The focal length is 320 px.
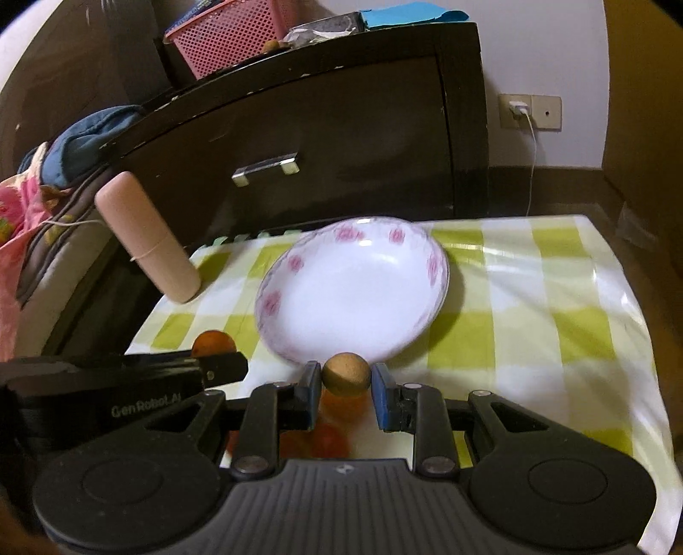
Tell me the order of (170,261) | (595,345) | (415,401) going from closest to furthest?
(415,401) → (595,345) → (170,261)

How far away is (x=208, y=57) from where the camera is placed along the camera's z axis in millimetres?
444

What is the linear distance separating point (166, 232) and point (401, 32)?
35.2 cm

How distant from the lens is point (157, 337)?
0.365 meters

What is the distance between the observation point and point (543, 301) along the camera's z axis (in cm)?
24.4

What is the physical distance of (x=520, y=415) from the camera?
0.240 feet

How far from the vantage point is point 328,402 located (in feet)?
0.773

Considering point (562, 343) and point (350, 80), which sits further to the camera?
point (350, 80)

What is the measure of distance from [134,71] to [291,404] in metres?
0.798

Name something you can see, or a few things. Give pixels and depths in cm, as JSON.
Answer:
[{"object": "small brown round fruit", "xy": [344, 375], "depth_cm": 13.9}]

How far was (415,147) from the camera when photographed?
34.1cm

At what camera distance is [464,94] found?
0.908 ft

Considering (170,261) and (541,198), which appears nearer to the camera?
(170,261)

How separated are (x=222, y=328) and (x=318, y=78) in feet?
0.988

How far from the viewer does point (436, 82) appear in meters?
0.274

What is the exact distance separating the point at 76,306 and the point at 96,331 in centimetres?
5.4

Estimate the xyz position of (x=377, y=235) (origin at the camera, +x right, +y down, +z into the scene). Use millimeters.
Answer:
(36, -66, 341)

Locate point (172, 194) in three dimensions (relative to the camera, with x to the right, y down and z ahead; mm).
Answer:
(-269, -161, 429)
